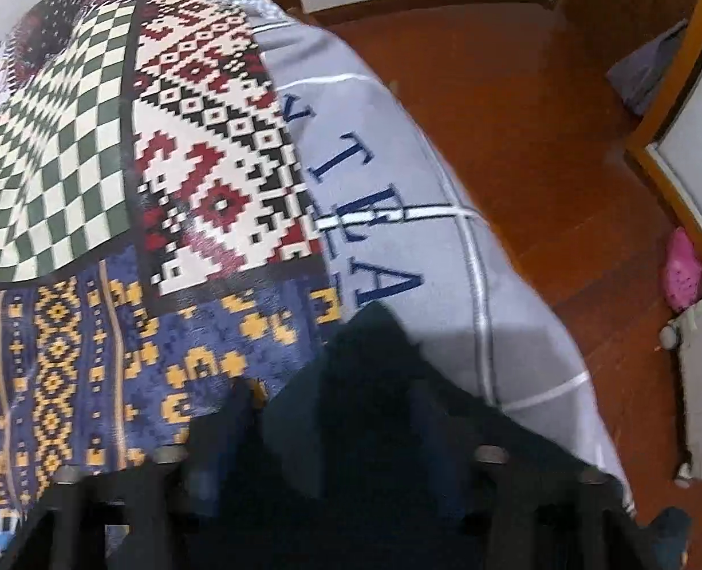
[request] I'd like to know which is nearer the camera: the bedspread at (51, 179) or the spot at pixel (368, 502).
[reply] the spot at pixel (368, 502)
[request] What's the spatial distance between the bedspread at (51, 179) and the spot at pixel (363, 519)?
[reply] 246 millimetres
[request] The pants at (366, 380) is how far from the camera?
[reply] 122 millimetres
